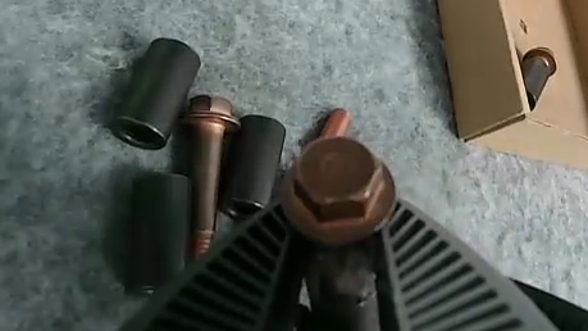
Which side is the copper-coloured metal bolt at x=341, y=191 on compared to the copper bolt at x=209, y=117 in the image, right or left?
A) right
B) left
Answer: A
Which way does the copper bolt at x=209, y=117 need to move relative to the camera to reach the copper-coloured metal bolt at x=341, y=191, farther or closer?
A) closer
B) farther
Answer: A
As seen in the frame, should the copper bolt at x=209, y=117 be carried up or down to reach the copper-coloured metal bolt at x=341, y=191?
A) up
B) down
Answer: B
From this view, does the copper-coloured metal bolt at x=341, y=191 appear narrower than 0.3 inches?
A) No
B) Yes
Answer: A
